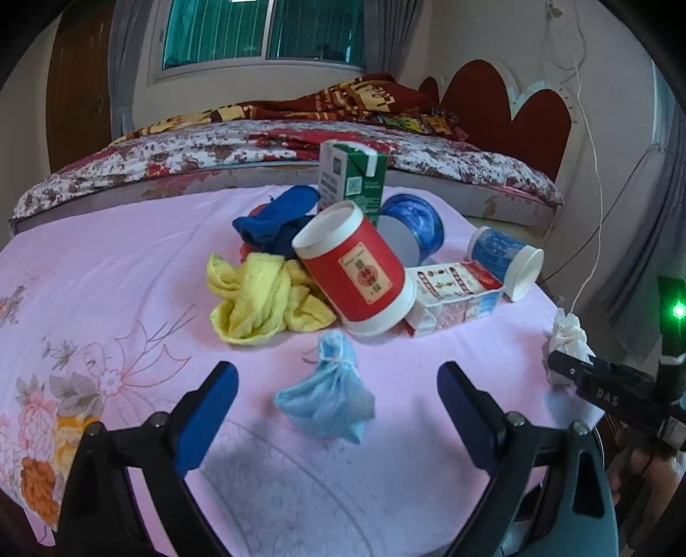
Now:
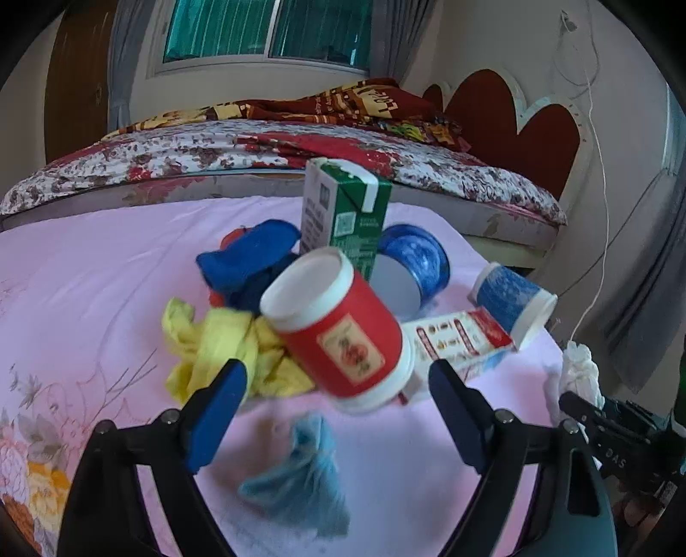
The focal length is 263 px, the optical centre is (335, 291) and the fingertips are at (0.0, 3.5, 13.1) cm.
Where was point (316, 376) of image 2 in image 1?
[336, 305]
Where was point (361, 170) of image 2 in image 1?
[364, 147]
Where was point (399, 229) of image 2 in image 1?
[398, 198]
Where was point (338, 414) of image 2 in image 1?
[356, 342]
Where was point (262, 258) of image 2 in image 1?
[292, 212]
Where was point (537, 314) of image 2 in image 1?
[525, 264]
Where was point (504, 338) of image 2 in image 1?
[495, 283]
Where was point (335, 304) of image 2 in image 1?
[351, 233]
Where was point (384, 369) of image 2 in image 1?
[392, 292]
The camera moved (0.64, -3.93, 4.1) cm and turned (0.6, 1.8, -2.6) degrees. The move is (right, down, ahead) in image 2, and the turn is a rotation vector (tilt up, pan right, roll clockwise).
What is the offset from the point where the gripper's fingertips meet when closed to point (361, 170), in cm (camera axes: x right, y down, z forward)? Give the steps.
Same point in image 1: (364, 147)
Lens distortion: too large to triangulate
Depth ≈ 14.6 cm
Right of the camera ≈ 1.6 cm
Down from the camera ≈ -7.3 cm
From the fingertips = (right, down, depth) - fingertips = (1.6, -7.3, 14.6) - (0.0, 3.5, 13.1) = (1.6, -10.8, 1.5) cm
If I closed now, would that point be between the fingertips? no
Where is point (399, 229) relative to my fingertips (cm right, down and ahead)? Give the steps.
Same point in image 1: (398, 198)
Lens distortion: too large to triangulate
Depth ≈ 22.5 cm
Right of the camera ≈ 5.8 cm
Down from the camera ≈ -5.6 cm
From the fingertips = (right, down, depth) - fingertips = (5.8, -5.6, 22.5) - (0.0, 3.5, 13.1) = (5.8, -9.1, 9.4) cm
If I closed now, would that point be between the fingertips? no
